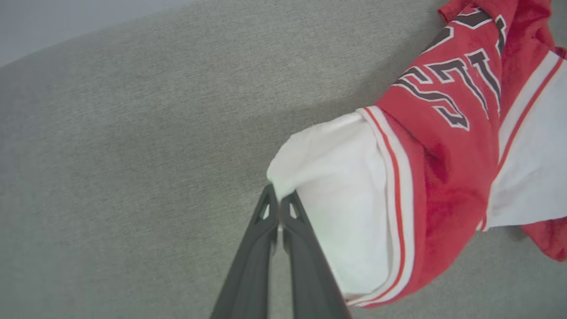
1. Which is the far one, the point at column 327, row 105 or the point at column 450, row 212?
the point at column 327, row 105
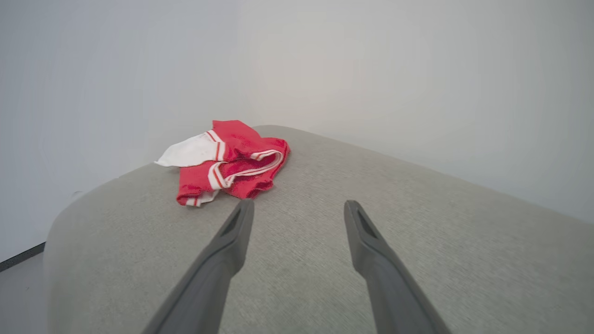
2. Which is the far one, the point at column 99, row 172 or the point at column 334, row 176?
the point at column 99, row 172
